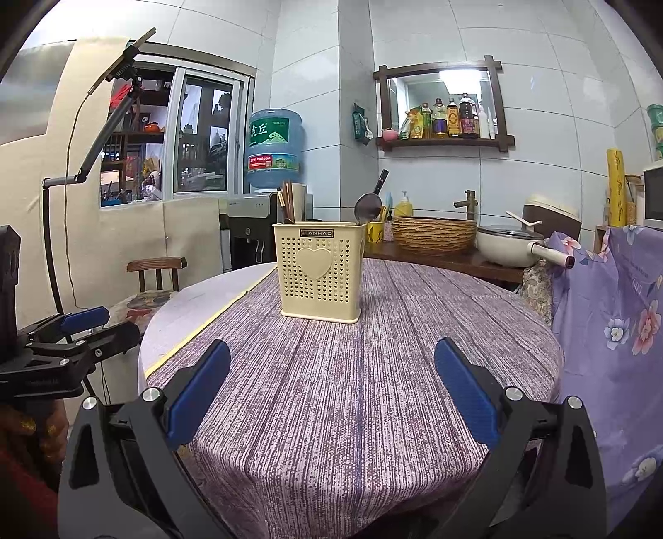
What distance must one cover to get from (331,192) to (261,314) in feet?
2.789

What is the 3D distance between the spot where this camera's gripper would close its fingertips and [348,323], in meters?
0.275

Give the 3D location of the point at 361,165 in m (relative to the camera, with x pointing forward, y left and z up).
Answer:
(1.251, -0.155, 0.532)

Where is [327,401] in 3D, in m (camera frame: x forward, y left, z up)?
(0.225, 0.005, -0.131)

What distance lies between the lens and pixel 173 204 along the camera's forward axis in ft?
3.100

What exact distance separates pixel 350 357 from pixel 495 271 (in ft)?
2.308

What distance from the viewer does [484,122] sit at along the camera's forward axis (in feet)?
3.051

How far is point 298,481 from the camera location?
0.439 ft

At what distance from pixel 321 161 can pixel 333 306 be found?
0.936m

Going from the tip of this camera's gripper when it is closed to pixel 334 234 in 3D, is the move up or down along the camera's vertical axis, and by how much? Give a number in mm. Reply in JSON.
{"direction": "up", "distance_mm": 85}

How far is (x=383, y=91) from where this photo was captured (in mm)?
1232

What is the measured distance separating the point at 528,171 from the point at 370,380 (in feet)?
4.242

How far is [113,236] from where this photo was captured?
733mm

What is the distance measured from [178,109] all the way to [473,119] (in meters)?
1.407

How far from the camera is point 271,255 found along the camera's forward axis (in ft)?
3.512

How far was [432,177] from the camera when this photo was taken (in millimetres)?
1232

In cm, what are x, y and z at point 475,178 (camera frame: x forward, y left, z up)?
(109.9, -73.4, 45.6)

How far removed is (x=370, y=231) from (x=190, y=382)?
1.280 metres

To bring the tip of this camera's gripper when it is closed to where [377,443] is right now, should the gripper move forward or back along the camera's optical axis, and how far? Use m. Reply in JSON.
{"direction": "forward", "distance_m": 0.041}

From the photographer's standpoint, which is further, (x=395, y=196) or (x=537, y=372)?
(x=395, y=196)

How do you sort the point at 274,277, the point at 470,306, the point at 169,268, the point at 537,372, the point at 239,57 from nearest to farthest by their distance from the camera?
1. the point at 537,372
2. the point at 470,306
3. the point at 274,277
4. the point at 169,268
5. the point at 239,57

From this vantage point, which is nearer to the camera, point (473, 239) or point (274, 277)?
point (274, 277)

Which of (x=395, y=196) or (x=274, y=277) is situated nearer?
(x=274, y=277)

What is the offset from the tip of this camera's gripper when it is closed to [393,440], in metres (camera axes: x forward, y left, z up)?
(0.042, -0.050, -0.107)

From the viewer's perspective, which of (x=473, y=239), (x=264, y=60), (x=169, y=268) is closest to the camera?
(x=169, y=268)

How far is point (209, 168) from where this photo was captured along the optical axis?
1.133 m

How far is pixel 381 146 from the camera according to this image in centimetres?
132.6
